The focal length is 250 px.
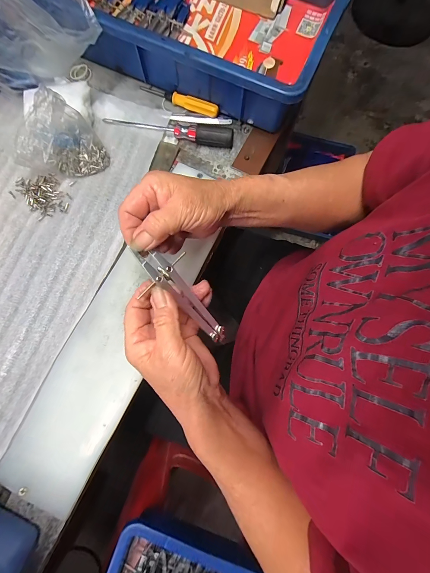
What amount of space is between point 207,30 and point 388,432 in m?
0.554

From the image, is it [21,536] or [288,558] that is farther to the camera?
[21,536]

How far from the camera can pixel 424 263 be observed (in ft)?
0.498

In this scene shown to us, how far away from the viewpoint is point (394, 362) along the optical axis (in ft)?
0.494

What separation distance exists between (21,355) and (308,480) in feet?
0.994

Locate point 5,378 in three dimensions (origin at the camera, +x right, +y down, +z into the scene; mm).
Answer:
(-225, 99, 273)

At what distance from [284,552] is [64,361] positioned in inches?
10.28

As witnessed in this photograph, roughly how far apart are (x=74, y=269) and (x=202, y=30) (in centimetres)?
41.7

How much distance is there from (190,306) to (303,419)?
5.00 inches

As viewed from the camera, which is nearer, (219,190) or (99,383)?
(219,190)

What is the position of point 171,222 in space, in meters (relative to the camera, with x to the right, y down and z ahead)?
(-0.034, -0.050, 0.198)

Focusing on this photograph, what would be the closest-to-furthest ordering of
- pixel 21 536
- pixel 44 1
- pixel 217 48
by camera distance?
pixel 21 536 < pixel 44 1 < pixel 217 48

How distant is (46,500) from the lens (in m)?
0.243

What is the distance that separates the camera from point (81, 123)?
30.7cm

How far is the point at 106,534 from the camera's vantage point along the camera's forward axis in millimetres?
747

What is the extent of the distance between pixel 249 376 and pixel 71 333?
206 millimetres

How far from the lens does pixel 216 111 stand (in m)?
0.348

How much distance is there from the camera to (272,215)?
26.8cm

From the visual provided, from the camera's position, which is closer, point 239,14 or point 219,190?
point 219,190

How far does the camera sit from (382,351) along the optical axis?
0.155 meters

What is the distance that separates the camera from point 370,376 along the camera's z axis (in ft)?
0.521

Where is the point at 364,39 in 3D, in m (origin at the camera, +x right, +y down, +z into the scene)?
(0.828, -1.374, 1.404)

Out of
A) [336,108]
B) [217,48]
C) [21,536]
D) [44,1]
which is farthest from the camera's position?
[336,108]
